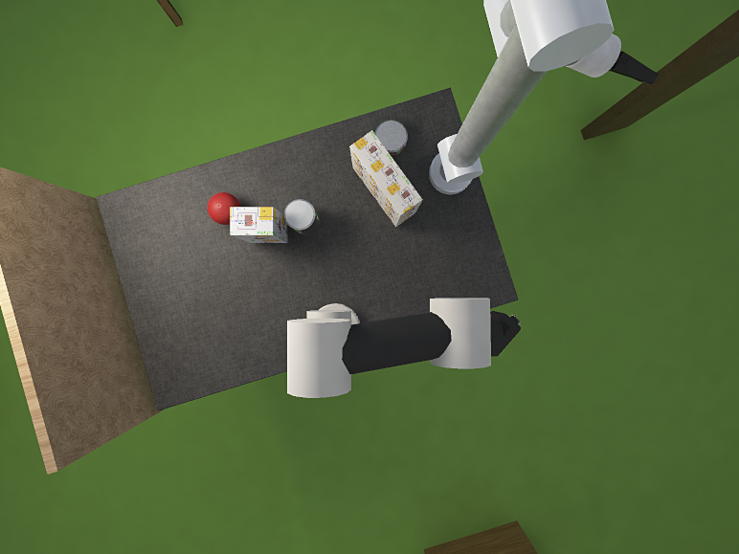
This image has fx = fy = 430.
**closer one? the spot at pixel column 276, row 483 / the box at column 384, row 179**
the box at column 384, row 179

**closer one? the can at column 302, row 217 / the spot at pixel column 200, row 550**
the can at column 302, row 217

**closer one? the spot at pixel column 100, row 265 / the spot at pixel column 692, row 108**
the spot at pixel column 100, row 265

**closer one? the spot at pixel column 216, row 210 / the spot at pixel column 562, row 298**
the spot at pixel column 216, row 210

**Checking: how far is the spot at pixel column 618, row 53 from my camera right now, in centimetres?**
68.5 cm

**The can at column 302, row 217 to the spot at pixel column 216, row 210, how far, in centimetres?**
22.0 cm

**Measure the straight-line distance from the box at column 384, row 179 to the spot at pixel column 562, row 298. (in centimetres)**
144.3 cm

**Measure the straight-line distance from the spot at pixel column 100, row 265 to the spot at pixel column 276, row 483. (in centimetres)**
139.5 cm

